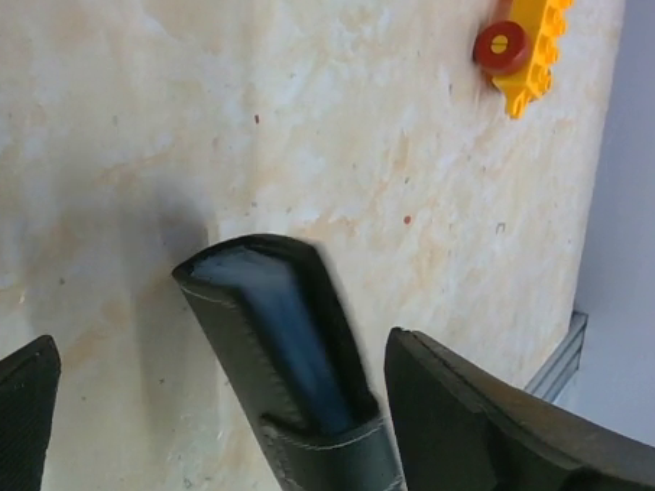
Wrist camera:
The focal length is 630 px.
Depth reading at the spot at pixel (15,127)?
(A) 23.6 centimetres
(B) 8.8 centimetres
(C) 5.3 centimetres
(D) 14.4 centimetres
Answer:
D
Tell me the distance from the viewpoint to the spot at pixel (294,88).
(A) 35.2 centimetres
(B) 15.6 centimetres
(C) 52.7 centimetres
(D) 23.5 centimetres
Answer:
D
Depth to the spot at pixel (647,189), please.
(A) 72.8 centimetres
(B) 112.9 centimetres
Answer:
A
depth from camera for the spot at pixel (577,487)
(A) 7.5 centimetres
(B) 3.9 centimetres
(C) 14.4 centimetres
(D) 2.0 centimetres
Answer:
A
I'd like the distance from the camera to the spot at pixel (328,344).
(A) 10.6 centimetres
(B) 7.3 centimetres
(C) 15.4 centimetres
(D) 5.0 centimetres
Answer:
C
